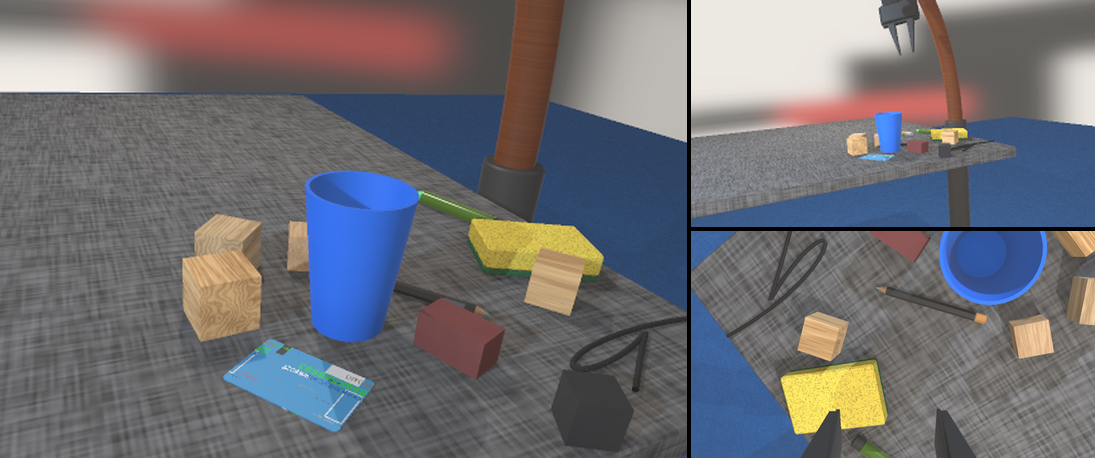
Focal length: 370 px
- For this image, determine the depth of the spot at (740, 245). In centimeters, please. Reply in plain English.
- The spot at (740, 245) has a depth from the camera of 42.8 centimetres.
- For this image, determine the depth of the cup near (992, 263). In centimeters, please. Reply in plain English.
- The cup near (992, 263) has a depth from the camera of 38.7 centimetres.
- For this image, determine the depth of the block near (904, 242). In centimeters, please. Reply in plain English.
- The block near (904, 242) has a depth from the camera of 37.1 centimetres.
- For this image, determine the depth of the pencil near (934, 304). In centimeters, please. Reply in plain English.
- The pencil near (934, 304) has a depth from the camera of 40.1 centimetres.
